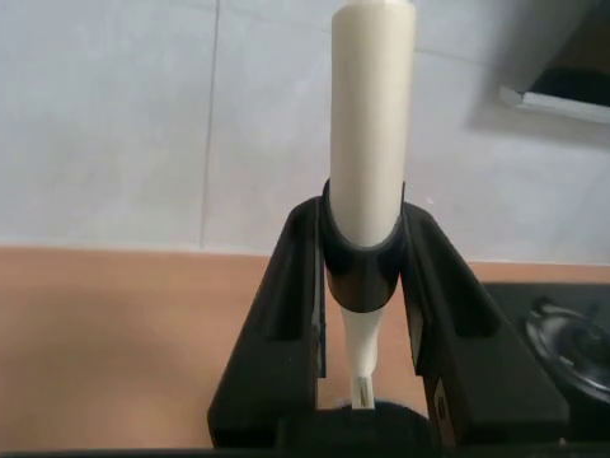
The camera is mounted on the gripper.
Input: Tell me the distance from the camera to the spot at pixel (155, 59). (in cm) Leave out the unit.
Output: 55.2
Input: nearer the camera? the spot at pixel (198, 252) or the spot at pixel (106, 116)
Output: spot at pixel (106, 116)
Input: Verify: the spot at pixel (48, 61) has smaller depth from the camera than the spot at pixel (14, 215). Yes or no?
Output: yes
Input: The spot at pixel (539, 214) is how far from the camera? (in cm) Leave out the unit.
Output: 80.8
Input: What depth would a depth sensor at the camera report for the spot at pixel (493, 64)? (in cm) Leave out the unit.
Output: 60.5
